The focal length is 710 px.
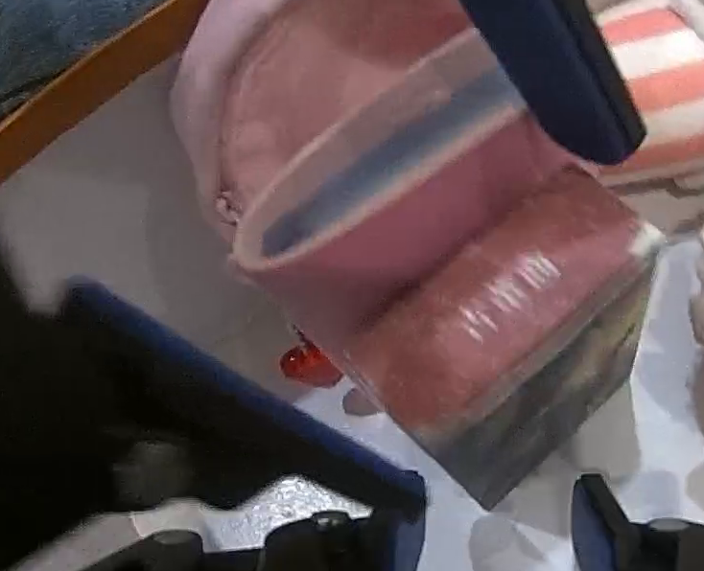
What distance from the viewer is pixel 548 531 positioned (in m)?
0.175

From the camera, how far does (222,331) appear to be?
8.11 inches

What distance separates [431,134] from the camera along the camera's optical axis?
0.116m

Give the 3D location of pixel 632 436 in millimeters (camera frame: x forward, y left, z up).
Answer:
(178, -74, -40)

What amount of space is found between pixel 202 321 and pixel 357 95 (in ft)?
0.312

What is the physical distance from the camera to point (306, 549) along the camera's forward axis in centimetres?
8.8

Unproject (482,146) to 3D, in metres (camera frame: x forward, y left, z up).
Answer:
(0.114, -0.021, 0.023)

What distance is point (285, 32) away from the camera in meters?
0.122

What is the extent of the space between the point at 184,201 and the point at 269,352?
53mm

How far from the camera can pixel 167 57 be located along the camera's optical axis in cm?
14.9

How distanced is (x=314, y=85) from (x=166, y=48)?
0.043m

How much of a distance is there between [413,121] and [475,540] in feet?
0.381

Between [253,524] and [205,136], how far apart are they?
0.114 m

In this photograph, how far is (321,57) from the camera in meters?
0.126

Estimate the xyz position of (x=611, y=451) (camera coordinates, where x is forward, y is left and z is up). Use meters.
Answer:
(0.178, -0.068, -0.044)

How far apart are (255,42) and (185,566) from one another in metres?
0.085

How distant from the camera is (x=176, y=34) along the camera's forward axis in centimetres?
14.7

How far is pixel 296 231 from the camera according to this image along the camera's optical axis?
11.7 centimetres
